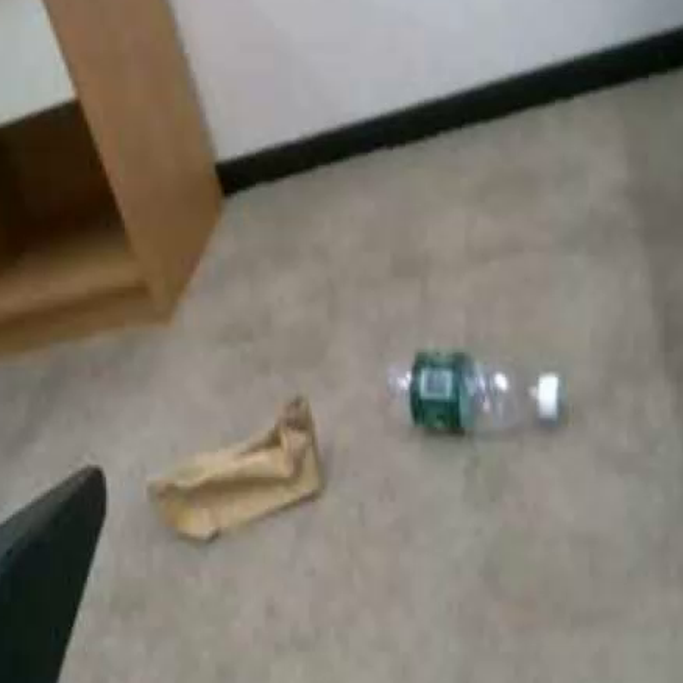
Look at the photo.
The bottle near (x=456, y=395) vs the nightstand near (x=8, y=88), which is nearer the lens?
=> The bottle
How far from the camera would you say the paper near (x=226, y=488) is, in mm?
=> 795 mm
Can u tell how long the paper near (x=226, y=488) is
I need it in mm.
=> 166 mm
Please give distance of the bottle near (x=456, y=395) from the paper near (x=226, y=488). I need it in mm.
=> 245 mm
